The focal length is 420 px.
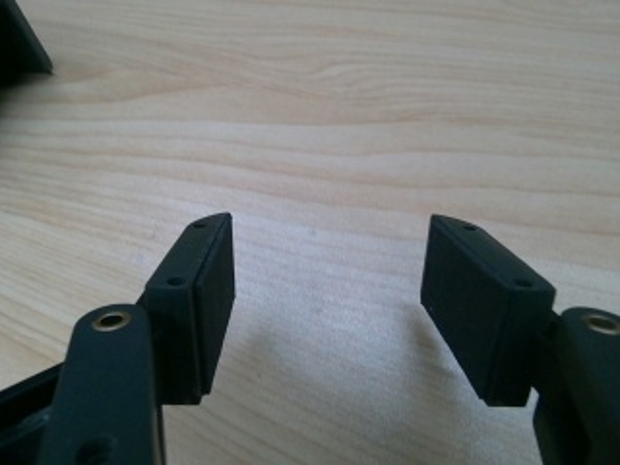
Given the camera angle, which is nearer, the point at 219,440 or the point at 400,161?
the point at 219,440

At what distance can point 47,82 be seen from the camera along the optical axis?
189mm

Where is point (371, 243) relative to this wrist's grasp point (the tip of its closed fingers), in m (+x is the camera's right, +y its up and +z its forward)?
(0.014, 0.005, 0.019)

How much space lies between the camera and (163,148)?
0.523 ft

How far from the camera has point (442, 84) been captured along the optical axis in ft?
0.564

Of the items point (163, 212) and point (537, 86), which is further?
point (537, 86)

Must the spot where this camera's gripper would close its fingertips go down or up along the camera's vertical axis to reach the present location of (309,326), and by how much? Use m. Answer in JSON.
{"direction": "down", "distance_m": 0.018}

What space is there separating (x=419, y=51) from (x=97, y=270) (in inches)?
6.16

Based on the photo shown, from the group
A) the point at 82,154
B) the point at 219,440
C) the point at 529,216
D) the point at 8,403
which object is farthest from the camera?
the point at 82,154

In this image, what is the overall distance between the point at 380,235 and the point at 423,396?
4.9 cm

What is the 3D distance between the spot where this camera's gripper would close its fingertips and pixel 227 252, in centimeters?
2.9

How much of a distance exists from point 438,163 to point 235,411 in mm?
104

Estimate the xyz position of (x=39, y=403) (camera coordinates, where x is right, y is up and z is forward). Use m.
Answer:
(-0.043, -0.027, 0.065)

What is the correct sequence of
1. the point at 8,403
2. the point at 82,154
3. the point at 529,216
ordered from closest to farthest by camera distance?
1. the point at 8,403
2. the point at 529,216
3. the point at 82,154

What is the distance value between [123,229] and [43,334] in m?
0.040

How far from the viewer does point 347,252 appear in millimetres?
131

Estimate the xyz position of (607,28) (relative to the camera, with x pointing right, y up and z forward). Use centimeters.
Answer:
(13.0, 8.9, 18.7)

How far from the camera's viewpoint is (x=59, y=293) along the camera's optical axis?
0.127 metres

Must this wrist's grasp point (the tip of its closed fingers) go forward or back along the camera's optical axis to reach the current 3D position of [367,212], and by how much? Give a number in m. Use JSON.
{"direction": "forward", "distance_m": 0.026}

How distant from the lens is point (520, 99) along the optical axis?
0.540 feet

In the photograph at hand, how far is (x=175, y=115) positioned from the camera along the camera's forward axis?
0.170m

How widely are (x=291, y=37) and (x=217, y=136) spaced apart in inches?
2.77

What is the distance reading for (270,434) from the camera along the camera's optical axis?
4.07 inches

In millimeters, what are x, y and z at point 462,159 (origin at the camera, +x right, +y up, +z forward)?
(53, 25, 149)

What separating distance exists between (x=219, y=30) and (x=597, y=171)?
0.565 ft

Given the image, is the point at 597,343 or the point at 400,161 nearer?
the point at 597,343

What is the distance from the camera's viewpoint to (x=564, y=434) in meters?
0.066
